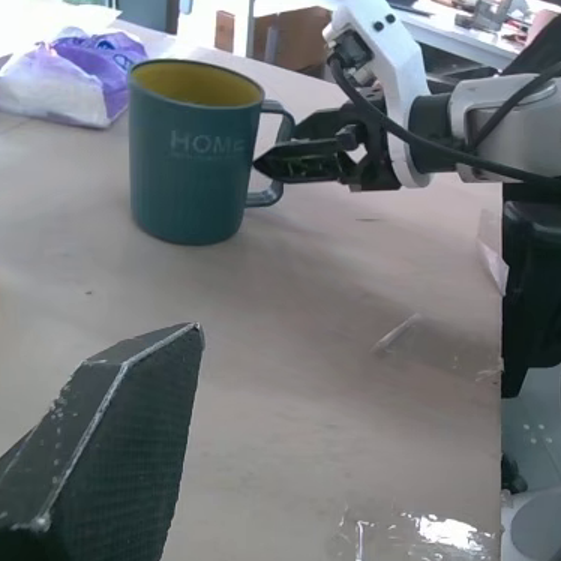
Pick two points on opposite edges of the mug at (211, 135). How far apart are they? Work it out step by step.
Real size ≈ 11.4 cm
Edges: (211, 65), (211, 243)
Apparent size = 243 − 65 = 178 px
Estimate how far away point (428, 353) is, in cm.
33.9
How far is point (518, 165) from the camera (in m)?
0.332
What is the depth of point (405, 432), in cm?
28.7
